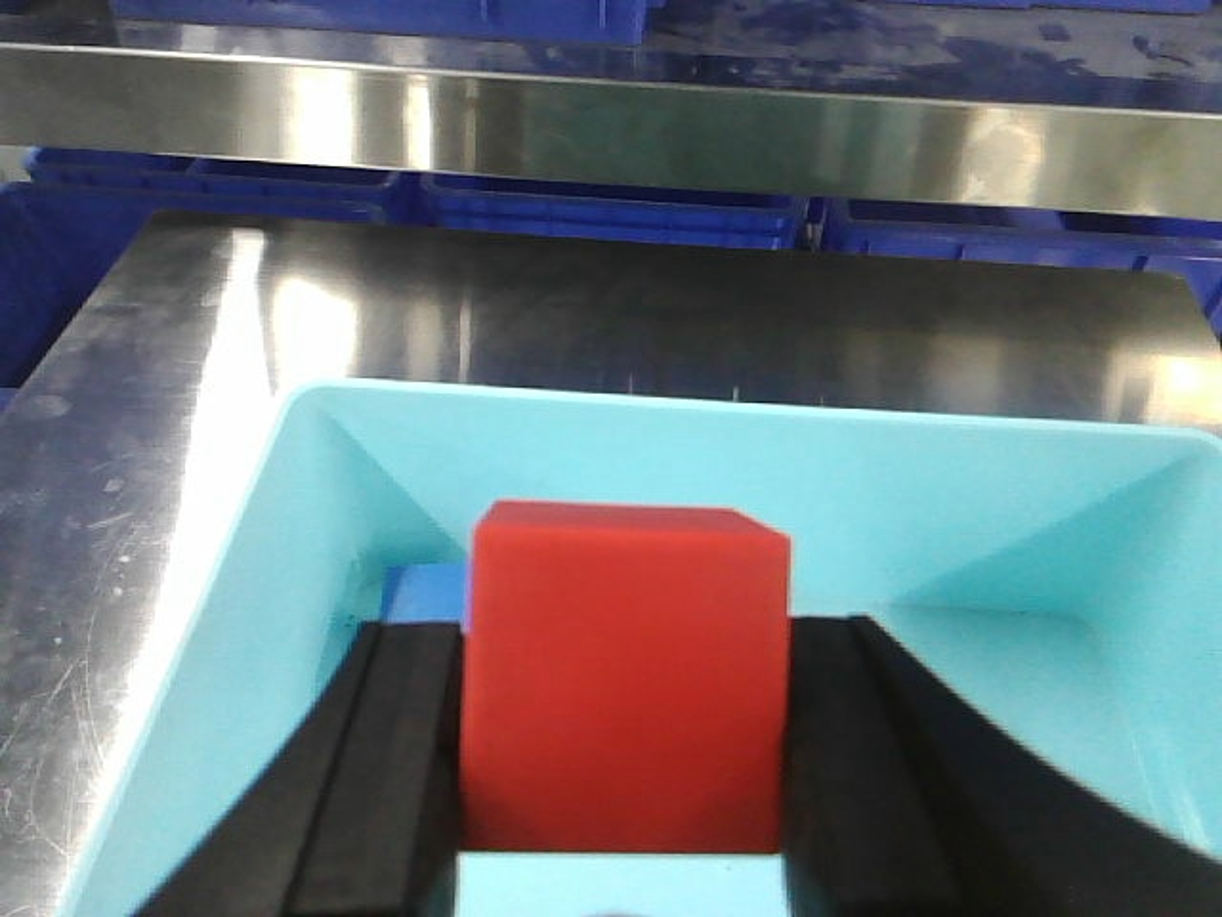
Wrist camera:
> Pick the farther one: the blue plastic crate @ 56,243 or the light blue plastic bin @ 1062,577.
The blue plastic crate
